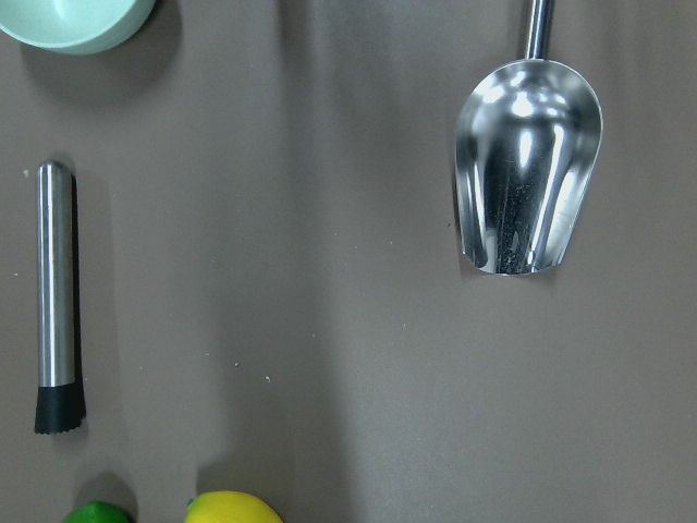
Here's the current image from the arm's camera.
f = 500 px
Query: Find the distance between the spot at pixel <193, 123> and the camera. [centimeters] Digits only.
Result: 39.4
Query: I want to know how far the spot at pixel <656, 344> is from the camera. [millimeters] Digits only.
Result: 367
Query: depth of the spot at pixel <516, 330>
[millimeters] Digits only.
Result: 375
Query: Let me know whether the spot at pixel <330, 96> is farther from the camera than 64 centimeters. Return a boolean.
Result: false
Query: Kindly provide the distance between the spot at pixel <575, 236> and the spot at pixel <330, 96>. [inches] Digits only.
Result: 8.3
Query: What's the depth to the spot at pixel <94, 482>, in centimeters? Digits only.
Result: 39.9
